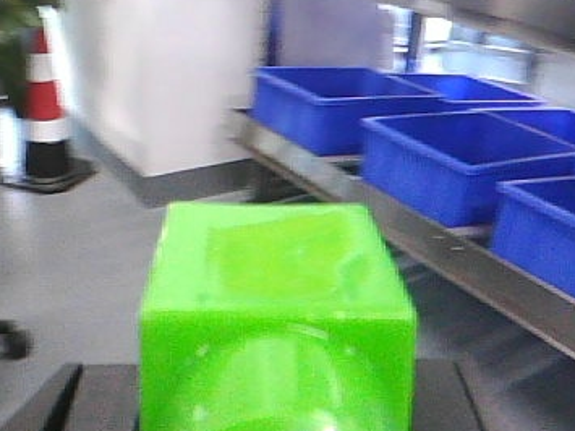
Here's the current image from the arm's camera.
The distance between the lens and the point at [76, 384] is 11 centimetres.
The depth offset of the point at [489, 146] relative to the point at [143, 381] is 201 centimetres.
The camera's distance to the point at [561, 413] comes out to 194 centimetres.
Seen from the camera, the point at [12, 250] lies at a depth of 238 centimetres.
